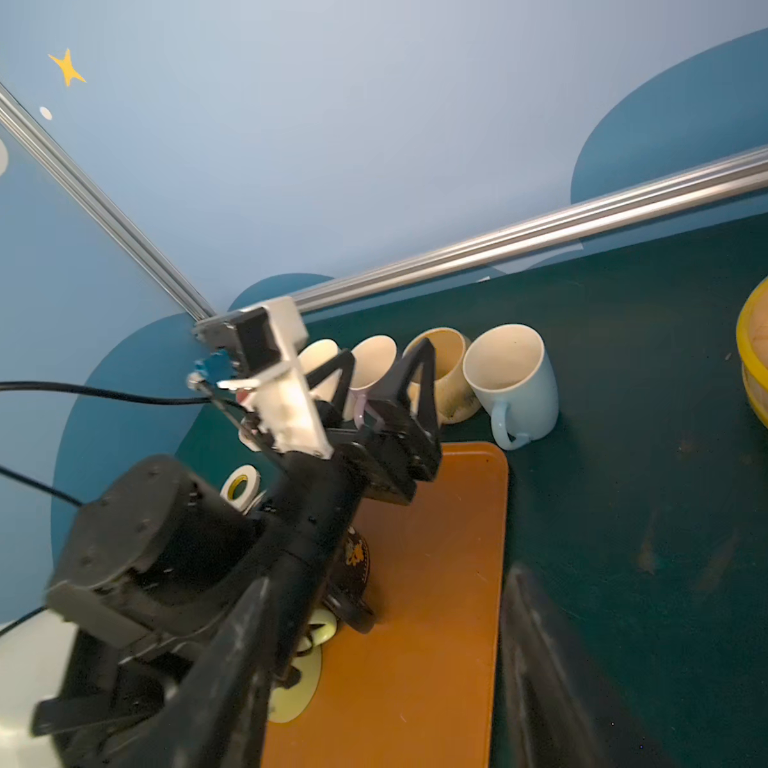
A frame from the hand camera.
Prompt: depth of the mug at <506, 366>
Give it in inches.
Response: About 18.5 in.

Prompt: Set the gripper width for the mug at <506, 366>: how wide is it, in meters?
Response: About 0.073 m.

